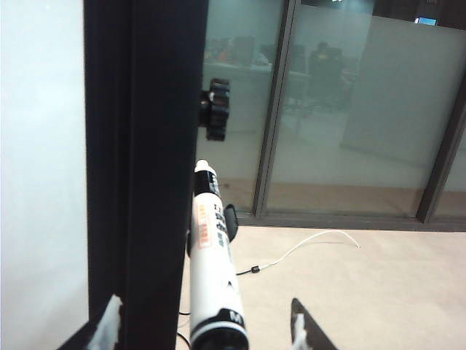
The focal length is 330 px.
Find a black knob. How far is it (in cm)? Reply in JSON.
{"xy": [216, 109], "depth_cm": 11.1}
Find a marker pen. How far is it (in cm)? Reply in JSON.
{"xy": [212, 249], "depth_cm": 11.3}
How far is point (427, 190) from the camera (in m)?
1.927
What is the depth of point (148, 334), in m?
0.130
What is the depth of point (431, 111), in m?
1.749
